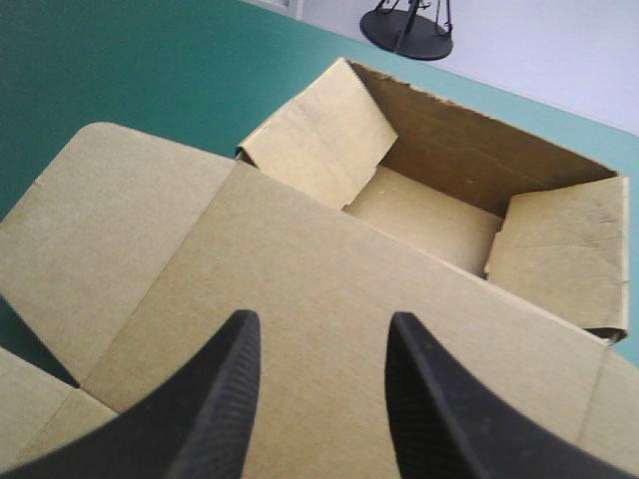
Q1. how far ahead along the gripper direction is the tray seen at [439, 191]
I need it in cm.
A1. 39.7 centimetres

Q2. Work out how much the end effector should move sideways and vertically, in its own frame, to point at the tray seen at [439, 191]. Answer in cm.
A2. Right by 12.6 centimetres and down by 8.7 centimetres

